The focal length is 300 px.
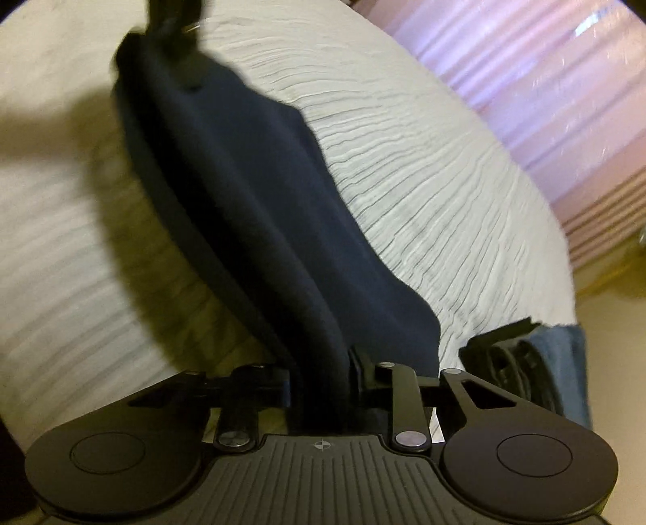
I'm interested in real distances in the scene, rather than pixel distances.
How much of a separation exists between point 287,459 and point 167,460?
26 millimetres

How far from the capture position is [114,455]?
0.153 feet

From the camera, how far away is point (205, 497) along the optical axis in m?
0.043

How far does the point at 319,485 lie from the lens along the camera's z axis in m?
0.049

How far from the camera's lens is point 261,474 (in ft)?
0.167

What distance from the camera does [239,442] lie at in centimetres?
5.9

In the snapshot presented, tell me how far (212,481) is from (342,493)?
0.084 ft

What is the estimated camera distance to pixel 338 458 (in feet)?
0.184

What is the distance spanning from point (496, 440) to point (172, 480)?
0.070 m

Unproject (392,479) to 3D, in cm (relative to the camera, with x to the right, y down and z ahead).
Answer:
(1.5, 4.0, 4.9)

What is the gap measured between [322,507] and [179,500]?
27mm

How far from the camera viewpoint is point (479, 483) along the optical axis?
0.044 meters

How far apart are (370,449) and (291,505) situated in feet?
0.072

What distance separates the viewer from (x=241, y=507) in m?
0.042

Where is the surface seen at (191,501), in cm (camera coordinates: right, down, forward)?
(-2.4, 4.2, 4.2)

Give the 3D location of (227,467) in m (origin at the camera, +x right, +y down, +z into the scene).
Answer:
(-0.019, 0.039, 0.052)

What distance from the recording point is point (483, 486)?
0.140ft
